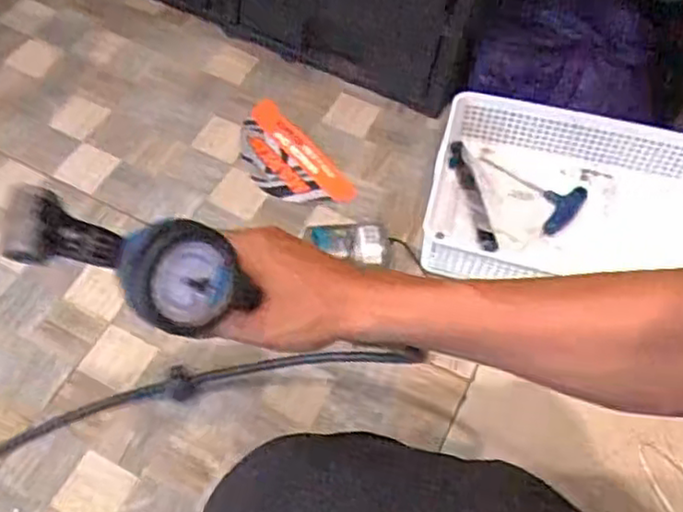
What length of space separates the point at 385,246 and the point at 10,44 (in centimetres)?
64.9

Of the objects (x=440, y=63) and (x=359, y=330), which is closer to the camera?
(x=359, y=330)

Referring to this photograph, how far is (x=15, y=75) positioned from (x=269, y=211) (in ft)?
1.458

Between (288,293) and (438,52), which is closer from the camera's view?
(288,293)

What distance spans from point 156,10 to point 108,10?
0.243ft

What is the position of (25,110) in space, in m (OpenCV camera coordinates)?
(-0.446, -0.205, 0.976)

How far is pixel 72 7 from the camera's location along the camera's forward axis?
1.086 metres

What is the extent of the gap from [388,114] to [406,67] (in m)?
0.093

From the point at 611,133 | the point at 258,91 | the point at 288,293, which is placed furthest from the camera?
the point at 258,91

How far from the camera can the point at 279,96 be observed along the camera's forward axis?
1015 mm

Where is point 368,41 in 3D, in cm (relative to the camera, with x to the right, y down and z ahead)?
(3.8, -31.0, 102.2)

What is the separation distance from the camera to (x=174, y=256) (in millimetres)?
383

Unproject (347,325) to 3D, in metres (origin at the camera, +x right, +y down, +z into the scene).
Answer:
(0.003, 0.043, 0.438)

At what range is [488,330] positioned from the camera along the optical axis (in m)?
0.438

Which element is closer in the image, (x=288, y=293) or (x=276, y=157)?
(x=288, y=293)

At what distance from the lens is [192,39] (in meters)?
1.097

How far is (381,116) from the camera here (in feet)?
3.310

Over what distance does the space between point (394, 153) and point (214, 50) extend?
1.106 ft

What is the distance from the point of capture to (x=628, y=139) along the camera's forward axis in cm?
91.9

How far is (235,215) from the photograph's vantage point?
2.975 ft

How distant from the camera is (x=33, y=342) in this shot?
31.36 inches

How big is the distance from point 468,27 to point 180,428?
61.4cm

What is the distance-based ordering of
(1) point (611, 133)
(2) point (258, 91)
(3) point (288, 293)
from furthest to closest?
(2) point (258, 91), (1) point (611, 133), (3) point (288, 293)
